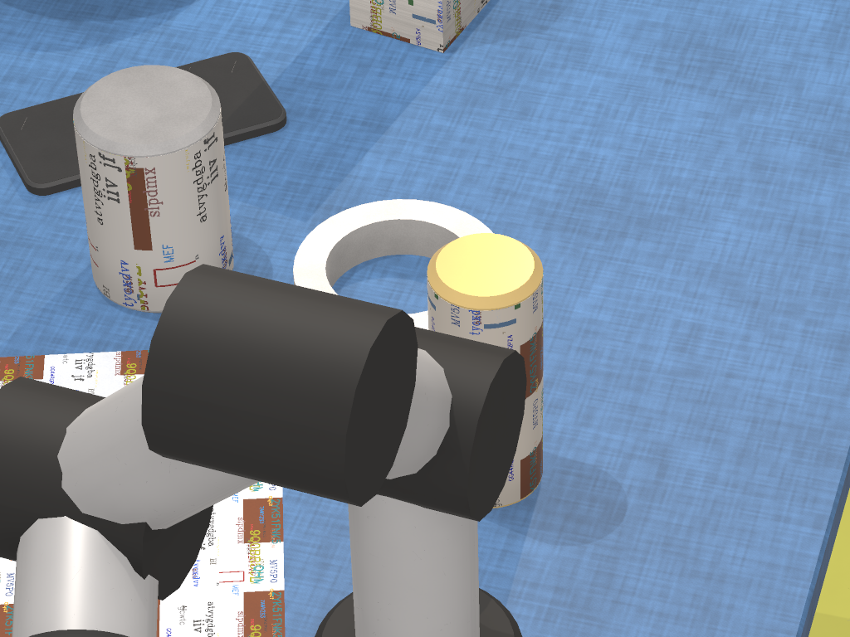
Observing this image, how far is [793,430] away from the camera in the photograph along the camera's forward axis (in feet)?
4.913

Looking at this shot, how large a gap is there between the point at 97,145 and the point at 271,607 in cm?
25.5

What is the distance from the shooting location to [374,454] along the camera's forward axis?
3.576 feet

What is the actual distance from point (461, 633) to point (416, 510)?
0.086 metres

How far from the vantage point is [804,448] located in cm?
148.8

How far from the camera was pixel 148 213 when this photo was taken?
1.527 m

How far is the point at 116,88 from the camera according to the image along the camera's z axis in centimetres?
153.9

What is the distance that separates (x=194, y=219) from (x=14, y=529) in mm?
390

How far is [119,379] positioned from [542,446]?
22.6cm

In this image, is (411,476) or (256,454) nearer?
(256,454)

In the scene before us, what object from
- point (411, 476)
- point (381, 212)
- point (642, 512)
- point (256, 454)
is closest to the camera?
point (256, 454)

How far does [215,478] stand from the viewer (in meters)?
1.110

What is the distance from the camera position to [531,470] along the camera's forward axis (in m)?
1.453

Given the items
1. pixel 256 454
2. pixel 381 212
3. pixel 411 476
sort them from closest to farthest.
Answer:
pixel 256 454
pixel 411 476
pixel 381 212

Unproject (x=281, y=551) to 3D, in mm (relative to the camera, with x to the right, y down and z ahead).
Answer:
(-68, 110, 1443)

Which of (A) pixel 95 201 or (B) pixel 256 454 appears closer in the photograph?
(B) pixel 256 454

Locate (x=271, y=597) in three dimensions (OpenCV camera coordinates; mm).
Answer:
(-71, 130, 1421)

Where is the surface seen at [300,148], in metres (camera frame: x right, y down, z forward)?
(-0.068, -0.094, 1.677)

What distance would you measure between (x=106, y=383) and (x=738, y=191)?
359mm

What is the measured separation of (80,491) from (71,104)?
0.577m

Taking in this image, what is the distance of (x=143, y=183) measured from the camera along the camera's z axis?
1.514m

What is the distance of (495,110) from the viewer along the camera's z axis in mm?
1698
